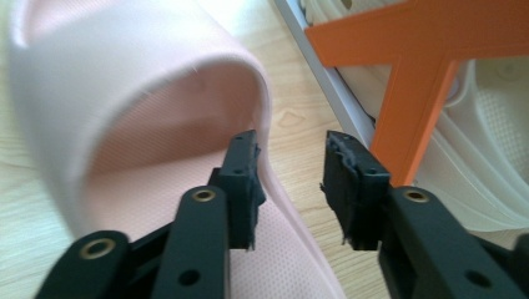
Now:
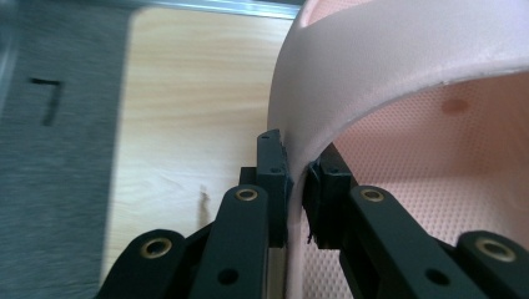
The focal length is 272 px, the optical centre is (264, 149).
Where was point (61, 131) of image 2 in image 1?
out of view
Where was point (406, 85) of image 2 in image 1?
moved
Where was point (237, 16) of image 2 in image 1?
out of view
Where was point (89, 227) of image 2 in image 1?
out of view
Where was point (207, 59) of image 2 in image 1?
out of view
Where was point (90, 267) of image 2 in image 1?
out of view
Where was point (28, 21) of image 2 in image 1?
out of view
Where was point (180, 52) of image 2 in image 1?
out of view
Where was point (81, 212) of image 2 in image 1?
out of view
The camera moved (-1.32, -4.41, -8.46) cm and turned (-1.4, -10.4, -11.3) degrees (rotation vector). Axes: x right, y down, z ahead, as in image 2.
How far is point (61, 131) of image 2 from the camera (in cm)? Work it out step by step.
Match in image 1: out of view, so can't triangulate
Depth ≈ 84.1 cm
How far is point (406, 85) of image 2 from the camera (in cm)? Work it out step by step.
Match in image 1: it moved, so can't triangulate
Depth ≈ 7.0 cm
